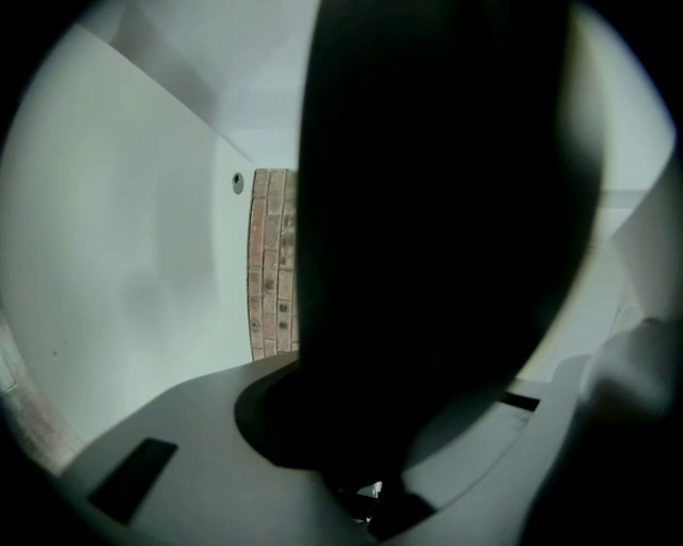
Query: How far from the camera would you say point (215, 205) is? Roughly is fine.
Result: roughly 0.38 m
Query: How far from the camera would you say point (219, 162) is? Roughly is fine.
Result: roughly 0.35 m
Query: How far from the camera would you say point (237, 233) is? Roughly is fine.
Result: roughly 0.53 m
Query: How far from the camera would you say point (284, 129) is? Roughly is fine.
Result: roughly 0.35 m
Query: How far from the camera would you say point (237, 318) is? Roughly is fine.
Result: roughly 0.59 m
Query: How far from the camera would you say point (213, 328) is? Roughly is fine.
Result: roughly 0.44 m
